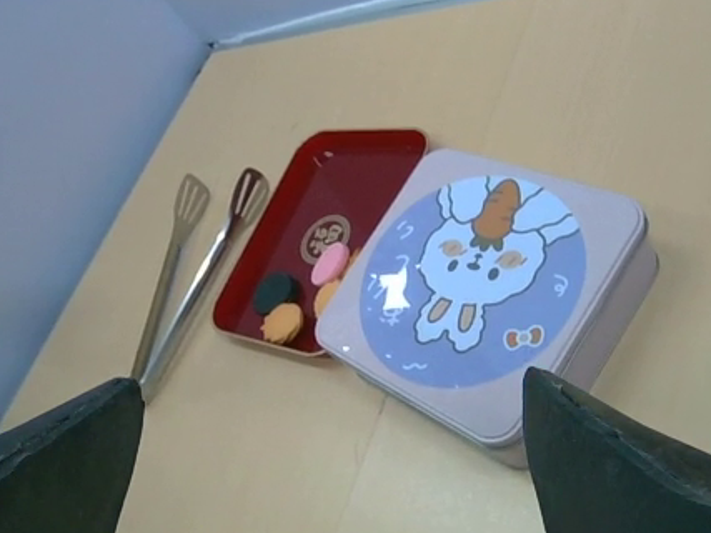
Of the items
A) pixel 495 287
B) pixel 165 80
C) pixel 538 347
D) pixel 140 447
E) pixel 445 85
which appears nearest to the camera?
pixel 538 347

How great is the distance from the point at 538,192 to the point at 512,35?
256 mm

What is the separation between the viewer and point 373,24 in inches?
30.29

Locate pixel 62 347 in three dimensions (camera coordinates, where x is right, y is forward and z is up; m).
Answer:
(-0.342, 0.759, -0.094)

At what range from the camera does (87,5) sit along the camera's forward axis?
87.0 centimetres

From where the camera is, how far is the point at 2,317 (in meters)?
0.819

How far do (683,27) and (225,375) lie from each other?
48.6cm

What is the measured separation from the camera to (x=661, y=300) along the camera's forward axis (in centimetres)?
43.0

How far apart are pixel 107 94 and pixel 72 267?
24.0cm

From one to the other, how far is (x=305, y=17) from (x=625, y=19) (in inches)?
17.08

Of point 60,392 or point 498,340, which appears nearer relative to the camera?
point 498,340

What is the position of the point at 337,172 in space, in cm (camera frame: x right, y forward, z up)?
(-1.9, 66.8, 9.4)

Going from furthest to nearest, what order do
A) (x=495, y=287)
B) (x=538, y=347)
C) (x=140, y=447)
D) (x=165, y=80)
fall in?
(x=165, y=80) → (x=140, y=447) → (x=495, y=287) → (x=538, y=347)

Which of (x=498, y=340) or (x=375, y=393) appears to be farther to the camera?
(x=375, y=393)

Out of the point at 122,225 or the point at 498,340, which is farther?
the point at 122,225

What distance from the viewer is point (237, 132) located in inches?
31.50

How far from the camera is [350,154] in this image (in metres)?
0.672

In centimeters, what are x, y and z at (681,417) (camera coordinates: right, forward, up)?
(19.5, 38.7, -9.0)

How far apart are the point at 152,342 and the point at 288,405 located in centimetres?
20.8

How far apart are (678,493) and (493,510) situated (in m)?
0.366

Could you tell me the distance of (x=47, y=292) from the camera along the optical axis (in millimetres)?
862

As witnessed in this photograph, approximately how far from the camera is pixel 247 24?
95.3cm

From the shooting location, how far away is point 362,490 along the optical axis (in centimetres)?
47.0
